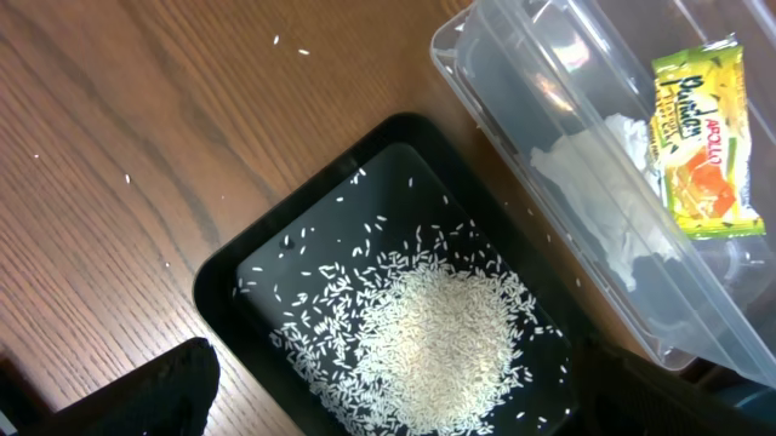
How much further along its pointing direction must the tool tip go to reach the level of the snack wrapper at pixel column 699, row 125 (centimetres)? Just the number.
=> 19.2
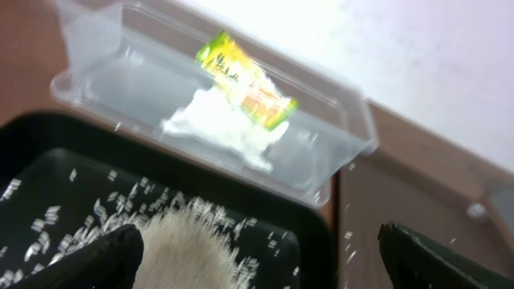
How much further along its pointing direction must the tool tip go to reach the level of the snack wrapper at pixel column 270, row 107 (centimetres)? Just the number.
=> 15.6
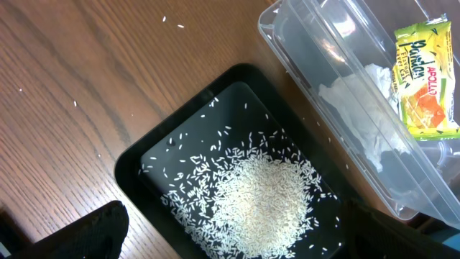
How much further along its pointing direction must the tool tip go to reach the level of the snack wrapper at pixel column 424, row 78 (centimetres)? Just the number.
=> 18.6
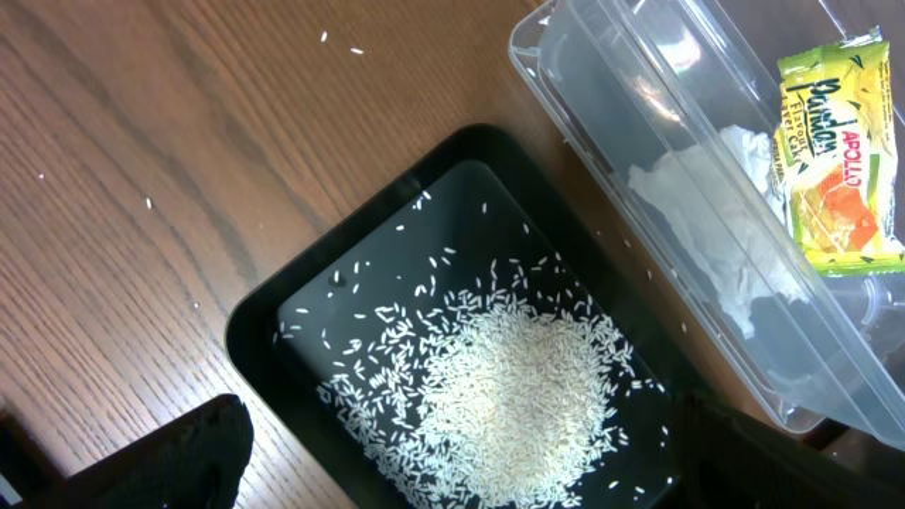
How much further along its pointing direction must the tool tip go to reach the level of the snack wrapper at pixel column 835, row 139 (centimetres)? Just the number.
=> 18.7
